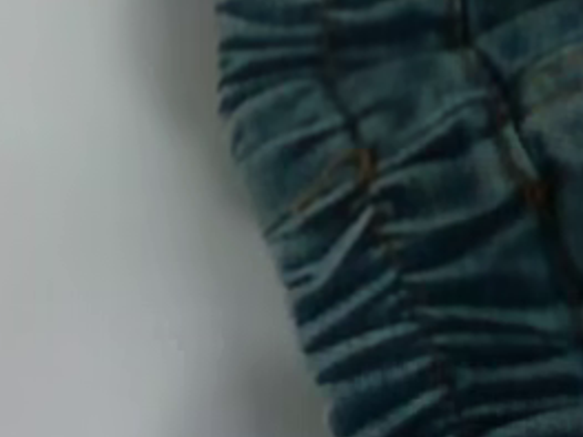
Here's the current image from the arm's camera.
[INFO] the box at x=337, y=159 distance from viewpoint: no box visible
[INFO] viewer distance to the spot at pixel x=373, y=131: 23.2 centimeters
[INFO] sensor-to-spot at pixel x=346, y=41 distance: 23.9 centimeters
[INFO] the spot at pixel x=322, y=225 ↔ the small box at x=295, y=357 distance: not in view
[INFO] camera range to the elastic waist at x=329, y=225: 23.0 centimeters
